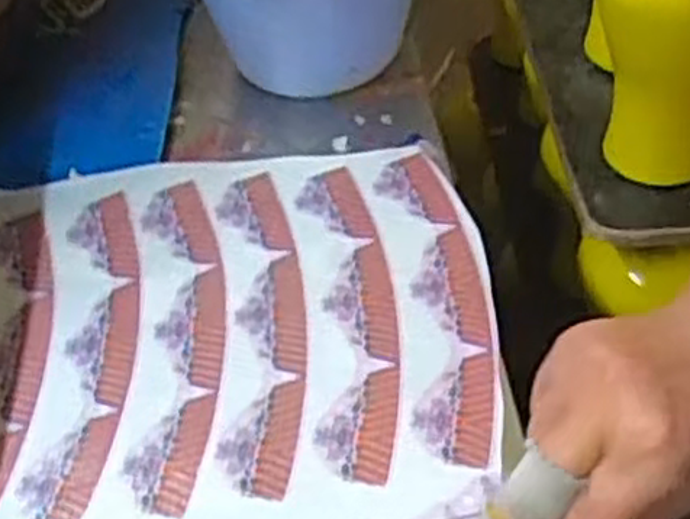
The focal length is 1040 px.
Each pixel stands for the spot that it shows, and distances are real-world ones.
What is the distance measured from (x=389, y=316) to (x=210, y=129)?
0.190m

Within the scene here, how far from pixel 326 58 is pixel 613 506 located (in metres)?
0.333

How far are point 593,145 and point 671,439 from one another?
0.388m

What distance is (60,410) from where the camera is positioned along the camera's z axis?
0.479 m

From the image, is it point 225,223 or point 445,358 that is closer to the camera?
point 445,358

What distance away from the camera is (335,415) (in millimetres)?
459

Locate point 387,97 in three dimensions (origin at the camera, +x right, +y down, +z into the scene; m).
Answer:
(0.026, -0.098, 0.627)

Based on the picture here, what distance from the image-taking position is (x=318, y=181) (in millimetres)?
574

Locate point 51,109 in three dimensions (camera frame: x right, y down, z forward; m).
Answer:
(-0.182, -0.093, 0.647)

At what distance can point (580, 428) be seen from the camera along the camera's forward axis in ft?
1.235

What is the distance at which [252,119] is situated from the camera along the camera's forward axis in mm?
628

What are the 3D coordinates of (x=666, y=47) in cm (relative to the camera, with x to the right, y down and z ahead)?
(18.1, -11.9, 58.3)

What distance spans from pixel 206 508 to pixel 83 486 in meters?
0.056

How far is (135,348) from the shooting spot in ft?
1.657

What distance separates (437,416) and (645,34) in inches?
10.28

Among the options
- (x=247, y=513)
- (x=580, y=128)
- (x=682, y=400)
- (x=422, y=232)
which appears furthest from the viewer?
(x=580, y=128)

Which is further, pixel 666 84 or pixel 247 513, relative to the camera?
pixel 666 84

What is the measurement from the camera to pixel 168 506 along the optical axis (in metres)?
0.433

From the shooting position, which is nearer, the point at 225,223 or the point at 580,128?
the point at 225,223

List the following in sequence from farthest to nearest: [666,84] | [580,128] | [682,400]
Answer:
[580,128] → [666,84] → [682,400]

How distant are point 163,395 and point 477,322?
5.95 inches

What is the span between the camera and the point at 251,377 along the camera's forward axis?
479mm

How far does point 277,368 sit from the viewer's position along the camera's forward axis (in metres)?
0.481
